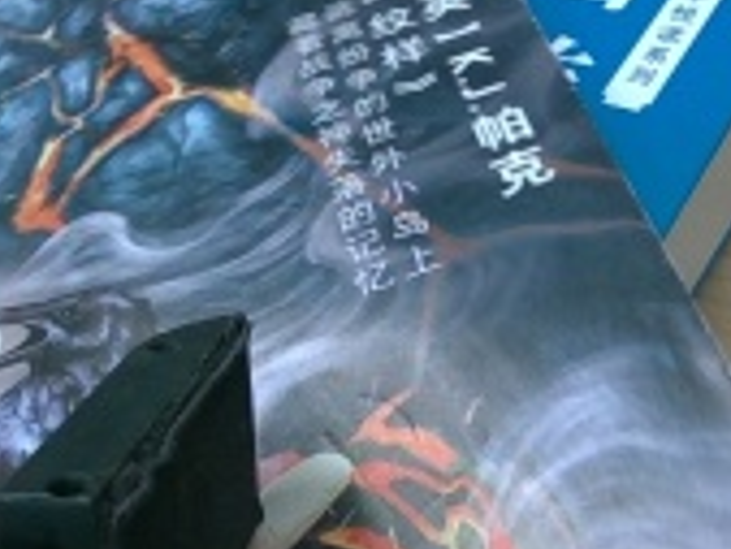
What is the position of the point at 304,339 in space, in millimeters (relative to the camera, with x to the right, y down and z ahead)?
(-6, 7, 101)

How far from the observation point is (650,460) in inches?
3.13

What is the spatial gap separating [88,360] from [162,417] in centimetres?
4.1

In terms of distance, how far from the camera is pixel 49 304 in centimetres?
11.7

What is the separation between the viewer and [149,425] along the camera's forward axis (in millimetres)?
69

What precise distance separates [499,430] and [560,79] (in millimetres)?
54

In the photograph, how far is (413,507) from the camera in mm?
84

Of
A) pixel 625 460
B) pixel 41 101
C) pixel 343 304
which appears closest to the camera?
pixel 625 460

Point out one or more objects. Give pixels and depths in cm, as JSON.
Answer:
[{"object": "light-blue book", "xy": [663, 41], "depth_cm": 14.3}]

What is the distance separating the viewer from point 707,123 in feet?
0.426

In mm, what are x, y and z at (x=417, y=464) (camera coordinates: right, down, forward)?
(5, 18, 87)

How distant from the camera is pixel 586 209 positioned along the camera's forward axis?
101mm

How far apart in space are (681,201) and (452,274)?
3.9 centimetres

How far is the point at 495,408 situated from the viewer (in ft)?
0.288

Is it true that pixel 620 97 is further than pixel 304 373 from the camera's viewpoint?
Yes

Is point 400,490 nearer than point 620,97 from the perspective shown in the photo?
Yes

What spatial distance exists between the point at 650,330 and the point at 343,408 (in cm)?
3.1

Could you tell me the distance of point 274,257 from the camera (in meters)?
0.110
